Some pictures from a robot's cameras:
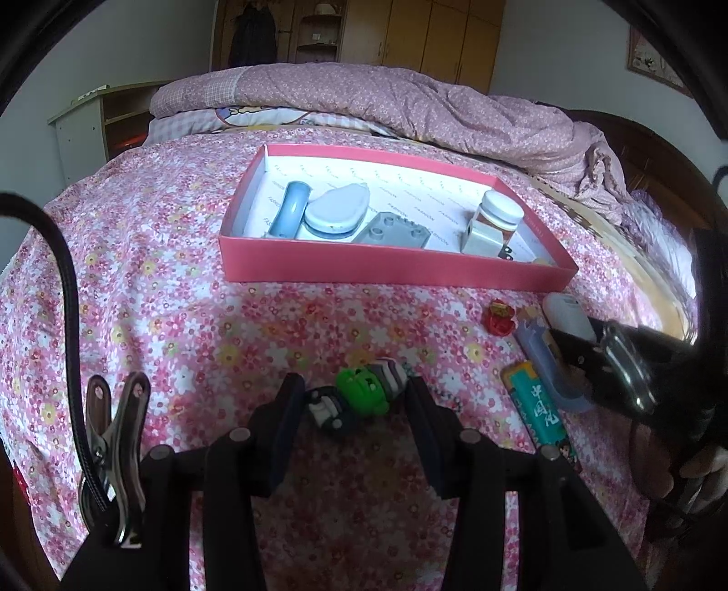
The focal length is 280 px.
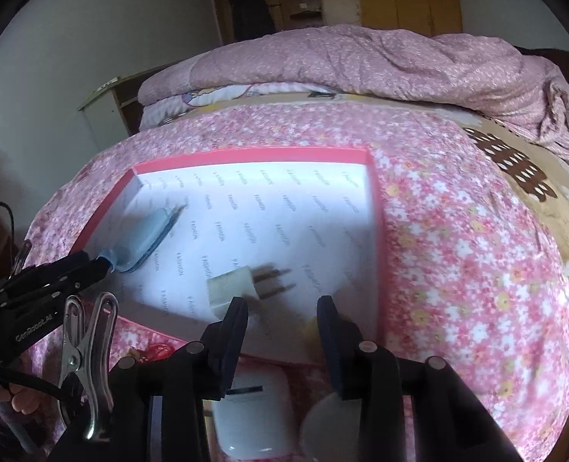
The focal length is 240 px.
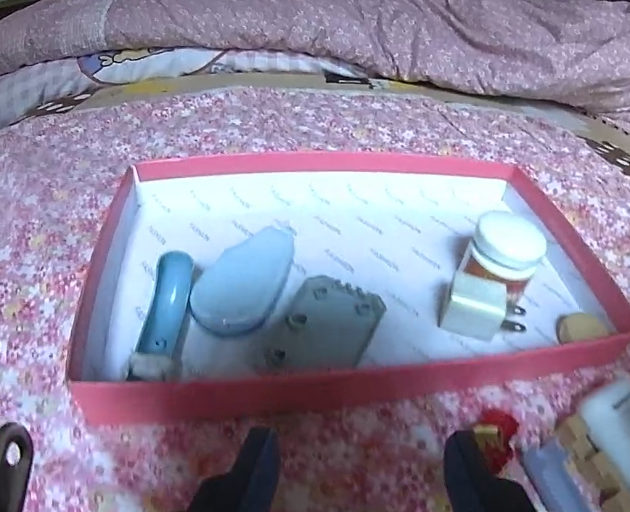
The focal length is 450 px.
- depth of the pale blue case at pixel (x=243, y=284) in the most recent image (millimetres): 216
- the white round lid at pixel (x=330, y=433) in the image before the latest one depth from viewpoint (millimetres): 63
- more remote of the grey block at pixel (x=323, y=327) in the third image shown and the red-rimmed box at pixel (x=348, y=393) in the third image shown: grey block
